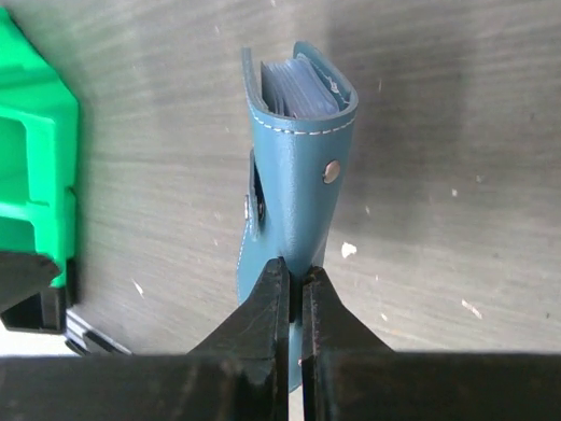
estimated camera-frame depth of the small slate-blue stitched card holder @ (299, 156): 114 mm
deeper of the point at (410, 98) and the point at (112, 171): The point at (112, 171)
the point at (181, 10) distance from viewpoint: 256 mm
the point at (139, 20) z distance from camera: 290 mm
